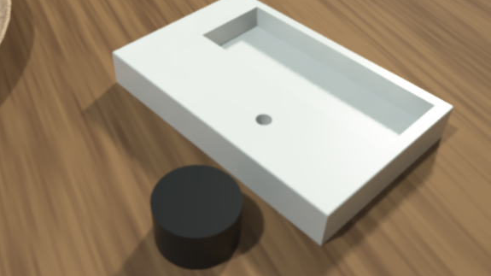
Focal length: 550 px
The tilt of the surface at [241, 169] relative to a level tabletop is 90°.
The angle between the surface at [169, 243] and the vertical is 0°.
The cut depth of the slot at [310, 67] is 1.2 cm.
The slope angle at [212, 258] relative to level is 90°.
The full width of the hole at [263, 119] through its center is 0.7 cm.
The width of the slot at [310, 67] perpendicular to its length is 4.1 cm.
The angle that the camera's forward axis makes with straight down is 45°.
